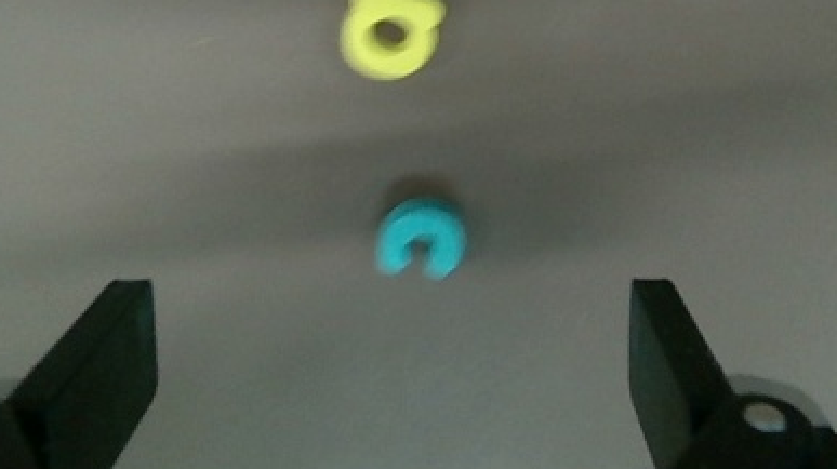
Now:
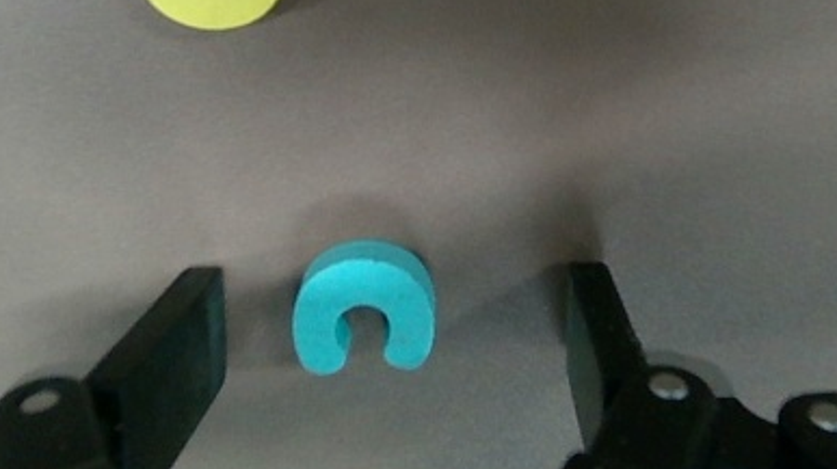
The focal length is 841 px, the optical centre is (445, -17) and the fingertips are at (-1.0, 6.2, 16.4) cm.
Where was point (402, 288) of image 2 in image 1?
[446, 233]
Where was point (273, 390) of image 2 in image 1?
[352, 280]
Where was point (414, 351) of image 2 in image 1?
[442, 269]
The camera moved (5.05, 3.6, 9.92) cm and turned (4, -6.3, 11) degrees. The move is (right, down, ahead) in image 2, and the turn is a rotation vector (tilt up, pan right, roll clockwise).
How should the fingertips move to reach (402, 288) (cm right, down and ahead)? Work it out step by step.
Same point in image 1: (446, 233)
Lens distortion: small
With the camera's turn undone = (446, 233) rotated by (-4, 6.3, -11) degrees = (595, 287)
Shift in x = 595 - 402 = 193 px
Pixels from centre = 595 - 445 = 150 px
Depth = (focal length * move right - pixels from centre * move ahead) / shift = (841 * 5.05 - 150 * 9.92) / 193 = (4247.05 - 1488) / 193 = 2759.05 / 193 = 14.3 cm
Right of the camera = (x - centre x) * depth / focal length = (402 - 445) * 14.3 / 841 = -0.7 cm
Down from the camera = (y - centre y) * depth / focal length = (288 - (-17)) * 14.3 / 841 = 5.2 cm
From the fingertips = (right, down, depth) - fingertips = (-0.7, 5.2, 14.3) - (-1.0, 6.2, 16.4) = (0.3, -1.0, -2.1) cm
If I closed now, would that point be between the fingertips? maybe
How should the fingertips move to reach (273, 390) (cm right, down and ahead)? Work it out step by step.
Same point in image 1: (352, 280)
Lens distortion: small
With the camera's turn undone = (352, 280) rotated by (-4, 6.3, -11) degrees = (509, 351)
Shift in x = 509 - 273 = 236 px
Pixels from centre = 509 - 445 = 64 px
Depth = (focal length * move right - pixels from centre * move ahead) / shift = (841 * 5.05 - 64 * 9.92) / 236 = (4247.05 - 634.88) / 236 = 3612.17 / 236 = 15.3 cm
Right of the camera = (x - centre x) * depth / focal length = (273 - 445) * 15.3 / 841 = -3.1 cm
Down from the camera = (y - centre y) * depth / focal length = (390 - (-17)) * 15.3 / 841 = 7.4 cm
From the fingertips = (right, down, depth) - fingertips = (-3.1, 7.4, 15.3) - (-1.0, 6.2, 16.4) = (-2.1, 1.2, -1.1) cm
If I closed now, would that point be between the fingertips? maybe
